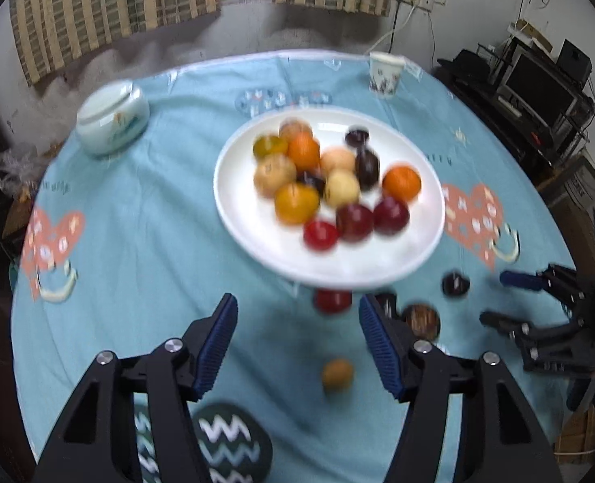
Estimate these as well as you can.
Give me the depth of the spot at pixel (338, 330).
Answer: The camera is 0.206 m from the spot at pixel (338, 330).
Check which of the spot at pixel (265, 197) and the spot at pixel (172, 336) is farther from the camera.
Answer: The spot at pixel (265, 197) is more distant.
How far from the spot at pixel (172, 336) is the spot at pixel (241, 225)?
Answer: I'd say 0.121 m.
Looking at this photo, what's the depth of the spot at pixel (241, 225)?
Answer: Estimated at 0.225 m.
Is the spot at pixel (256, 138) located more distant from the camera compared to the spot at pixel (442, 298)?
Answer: yes
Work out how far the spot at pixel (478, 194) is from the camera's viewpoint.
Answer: That's 0.297 m.
